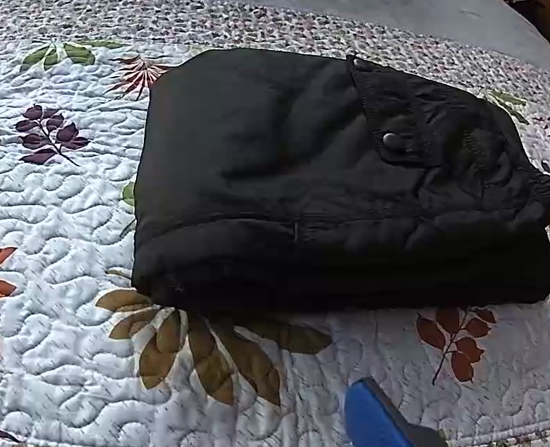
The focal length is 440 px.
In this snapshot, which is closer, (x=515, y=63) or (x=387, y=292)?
(x=387, y=292)

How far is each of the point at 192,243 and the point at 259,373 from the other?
0.090 metres

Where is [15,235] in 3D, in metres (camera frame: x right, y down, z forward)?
(-0.184, 0.006, 0.271)

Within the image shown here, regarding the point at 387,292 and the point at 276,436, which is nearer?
the point at 276,436

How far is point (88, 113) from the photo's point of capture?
1.256 ft

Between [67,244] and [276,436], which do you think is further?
[67,244]

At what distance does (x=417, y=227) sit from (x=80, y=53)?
1.374ft

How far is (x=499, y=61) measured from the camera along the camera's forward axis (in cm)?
69.8

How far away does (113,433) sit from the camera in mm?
204

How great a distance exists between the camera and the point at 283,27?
61.3 cm

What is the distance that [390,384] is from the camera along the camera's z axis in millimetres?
269

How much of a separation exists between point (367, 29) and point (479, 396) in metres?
0.583

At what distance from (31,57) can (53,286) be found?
333mm

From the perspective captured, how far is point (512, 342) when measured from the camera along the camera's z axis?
0.311m

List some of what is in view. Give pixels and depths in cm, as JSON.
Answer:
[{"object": "pale quilted bedspread", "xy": [39, 253], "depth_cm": 26.9}]

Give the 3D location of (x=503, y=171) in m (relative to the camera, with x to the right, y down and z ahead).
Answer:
(0.192, -0.046, 0.324)

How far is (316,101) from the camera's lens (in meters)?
0.329

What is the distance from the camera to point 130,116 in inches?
15.61
